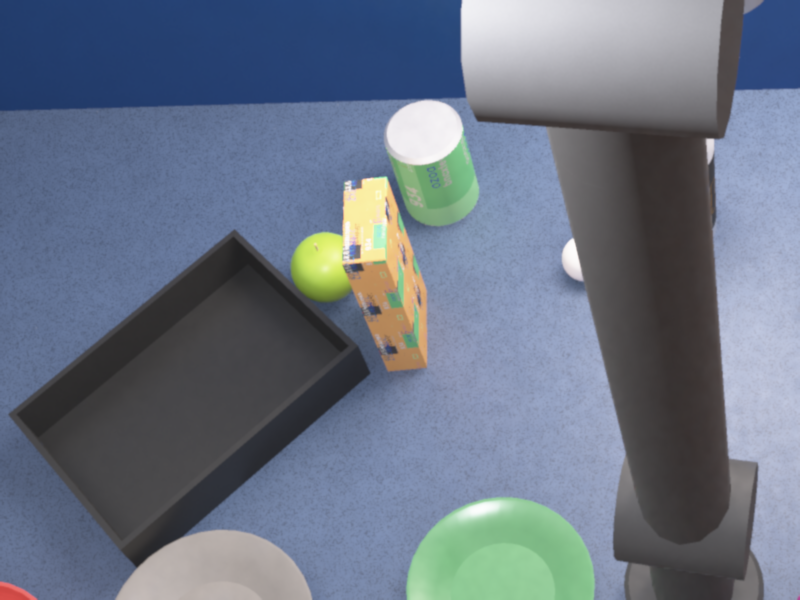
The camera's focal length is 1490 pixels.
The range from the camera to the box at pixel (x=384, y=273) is 1.2 m.
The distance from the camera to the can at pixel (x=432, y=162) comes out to 1.4 m.
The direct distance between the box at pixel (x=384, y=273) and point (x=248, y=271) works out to 0.3 m.
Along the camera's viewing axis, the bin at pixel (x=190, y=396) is 1.4 m out.
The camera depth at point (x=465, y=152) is 1.4 m.
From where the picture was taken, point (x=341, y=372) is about 1.3 m away.
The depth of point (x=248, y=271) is 1.5 m.
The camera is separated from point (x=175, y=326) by 1.4 m.
